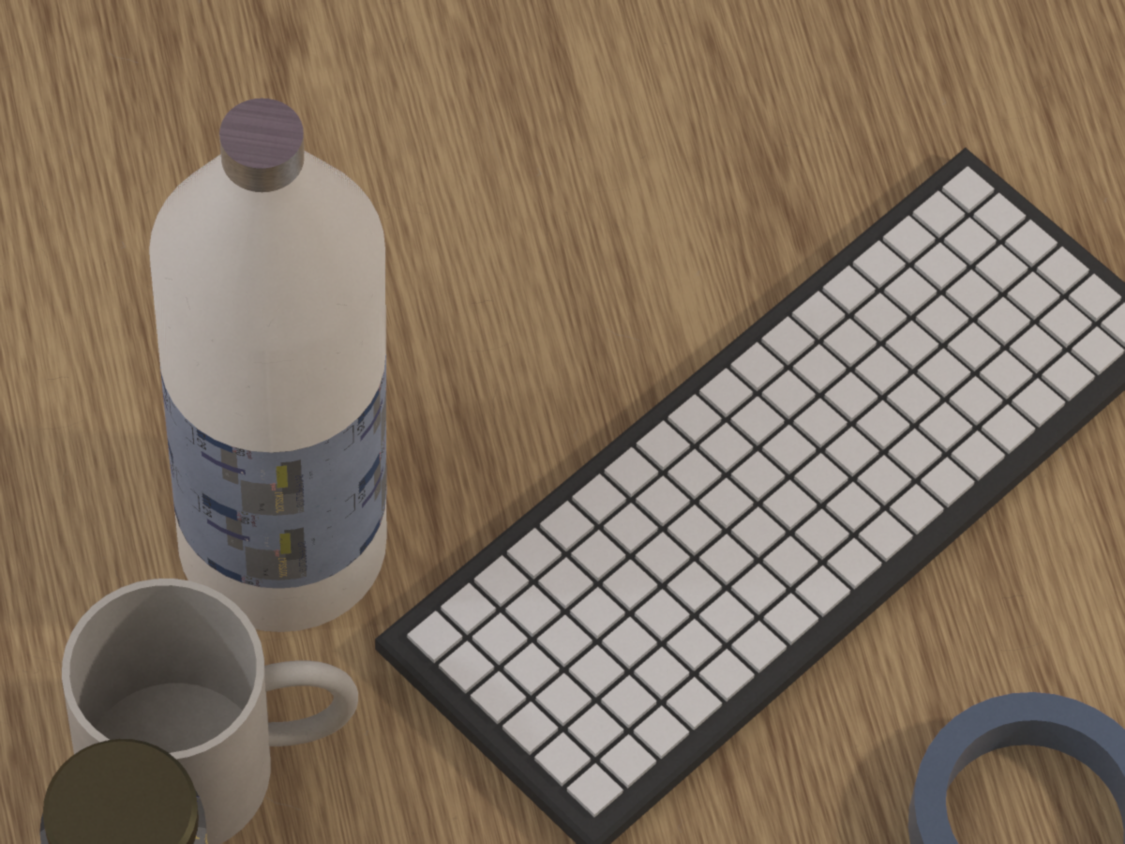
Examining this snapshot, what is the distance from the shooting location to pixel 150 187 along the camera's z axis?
1830mm

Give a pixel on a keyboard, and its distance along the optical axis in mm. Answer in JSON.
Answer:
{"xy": [770, 502], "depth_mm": 1744}

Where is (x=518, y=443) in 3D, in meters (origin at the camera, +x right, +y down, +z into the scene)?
(-0.019, 0.009, 1.773)

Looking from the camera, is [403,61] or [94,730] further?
[403,61]

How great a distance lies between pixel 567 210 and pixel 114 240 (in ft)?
0.657

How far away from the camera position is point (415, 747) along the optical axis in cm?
170.1

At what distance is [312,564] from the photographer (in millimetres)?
1677

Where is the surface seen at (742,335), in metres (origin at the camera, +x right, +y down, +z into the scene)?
(0.078, -0.038, 1.788)

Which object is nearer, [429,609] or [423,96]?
[429,609]

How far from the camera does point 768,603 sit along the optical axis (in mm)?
1720

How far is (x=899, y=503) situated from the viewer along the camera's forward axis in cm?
174.6

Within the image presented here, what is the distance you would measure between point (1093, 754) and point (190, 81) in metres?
0.509

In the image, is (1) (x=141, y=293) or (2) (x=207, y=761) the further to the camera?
(1) (x=141, y=293)

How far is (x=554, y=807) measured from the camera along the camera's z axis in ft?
5.498

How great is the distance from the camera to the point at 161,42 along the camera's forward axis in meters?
1.868

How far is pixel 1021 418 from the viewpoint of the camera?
176.8cm

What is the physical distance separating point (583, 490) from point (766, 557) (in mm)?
82

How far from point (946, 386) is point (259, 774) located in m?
0.346
